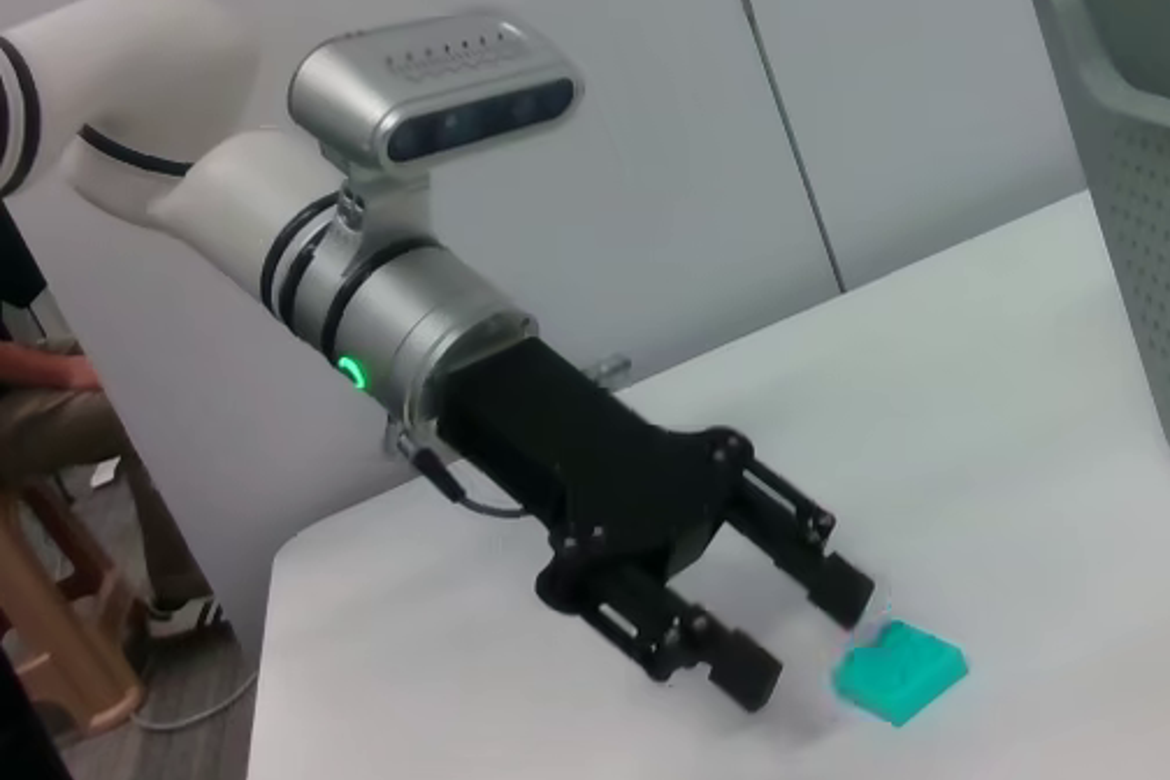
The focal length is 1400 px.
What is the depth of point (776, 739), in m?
0.461
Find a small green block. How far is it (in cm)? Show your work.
Position in the image: (890, 676)
Opposite edges: (854, 705), (938, 638)
Apparent size = sqrt((938 - 854)^2 + (705 - 638)^2) = 107 px
Actual size ≈ 3.5 cm
Distance from the camera = focal length * actual size / apparent size = 1400 * 3.5 / 107 = 45.8 cm
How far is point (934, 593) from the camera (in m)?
0.509
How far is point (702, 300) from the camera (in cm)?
85.6
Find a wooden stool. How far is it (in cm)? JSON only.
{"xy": [75, 669], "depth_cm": 243.8}
